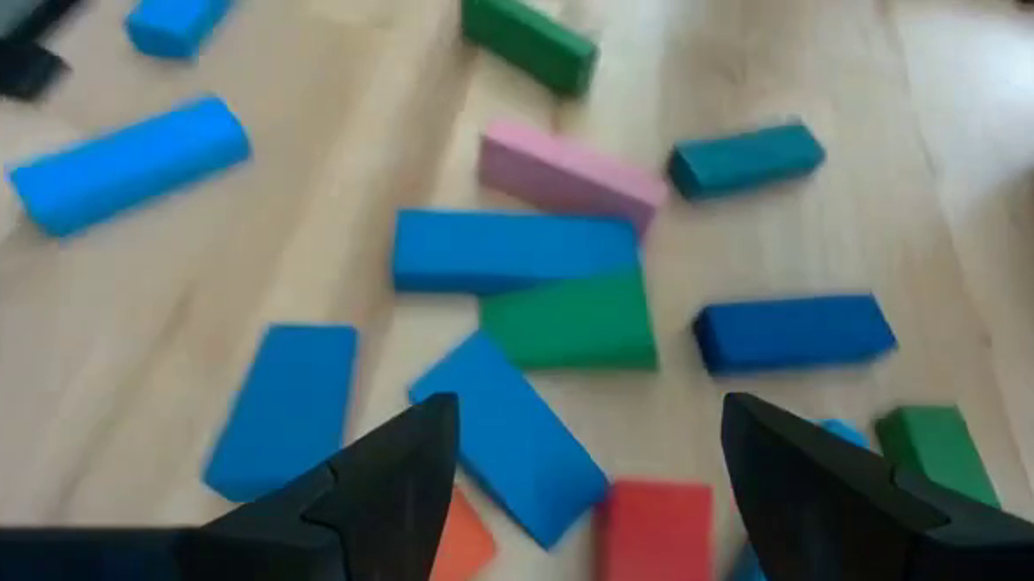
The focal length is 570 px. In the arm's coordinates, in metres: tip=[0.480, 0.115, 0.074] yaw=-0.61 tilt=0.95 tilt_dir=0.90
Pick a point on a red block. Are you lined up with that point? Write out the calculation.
Red block: at (657, 513)
Where the gripper would land, going straight down: (555, 509)
Error right in the picture ≈ 0.026 m
Error up in the picture ≈ -0.005 m
Picture right, in the arm's axes = (cos(yaw), sin(yaw)) = (cos(-0.61), sin(-0.61)) = (0.820, -0.573)
Picture up, in the arm's axes = (-sin(yaw), cos(yaw)) = (0.573, 0.820)
Move = error right × picture right + error up × picture up = 0.026 × (0.820, -0.573) + (-0.005) × (0.573, 0.820) = (0.018, -0.019) m
New position = tip + move = (0.480, 0.115) + (0.018, -0.019) = (0.498, 0.096) m
Distance to move = √(0.018² + (-0.019)²) = 0.026 m
Lined up (within 0.02 m)? 0.026 ≥ 0.02, so no
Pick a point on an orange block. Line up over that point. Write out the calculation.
Orange block: at (467, 550)
Where the gripper would land, going straight down: (555, 509)
Error right in the picture ≈ -0.025 m
Error up in the picture ≈ -0.013 m
Picture right, in the arm's axes = (cos(yaw), sin(yaw)) = (cos(-0.61), sin(-0.61)) = (0.820, -0.573)
Picture up, in the arm's axes = (-sin(yaw), cos(yaw)) = (0.573, 0.820)
Move = error right × picture right + error up × picture up = -0.025 × (0.820, -0.573) + (-0.013) × (0.573, 0.820) = (-0.028, 0.004) m
New position = tip + move = (0.480, 0.115) + (-0.028, 0.004) = (0.452, 0.119) m
Distance to move = √((-0.028)² + 0.004²) = 0.028 m
Lined up to begin with (within 0.02 m)? 0.028 ≥ 0.02, so no
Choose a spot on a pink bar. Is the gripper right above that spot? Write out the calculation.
Pink bar: at (544, 168)
Where the gripper would land, going straight down: (555, 509)
Error right in the picture ≈ -0.005 m
Error up in the picture ≈ 0.120 m
Picture right, in the arm's axes = (cos(yaw), sin(yaw)) = (cos(-0.61), sin(-0.61)) = (0.820, -0.573)
Picture up, in the arm's axes = (-sin(yaw), cos(yaw)) = (0.573, 0.820)
Move = error right × picture right + error up × picture up = -0.005 × (0.820, -0.573) + 0.120 × (0.573, 0.820) = (0.065, 0.101) m
New position = tip + move = (0.480, 0.115) + (0.065, 0.101) = (0.545, 0.216) m
Distance to move = √(0.065² + 0.101²) = 0.120 m
Lined up (within 0.02 m)? 0.120 ≥ 0.02, so no
